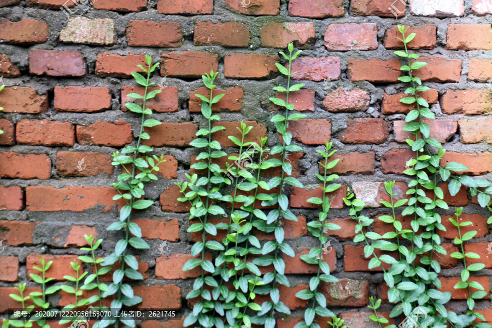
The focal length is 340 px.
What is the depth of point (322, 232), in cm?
70.1
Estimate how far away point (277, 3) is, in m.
0.71
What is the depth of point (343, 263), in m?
0.71
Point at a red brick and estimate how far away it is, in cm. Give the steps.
Pixel: (69, 199)
Edge pixels: (25, 199), (122, 201)
Size in pixels = √((122 − 25)² + (201 − 199)²) = 97 px
Actual size ≈ 19.5 cm
Depth = focal length × actual size ÷ size in pixels = 340 × 19.5 ÷ 97 = 68.4 cm
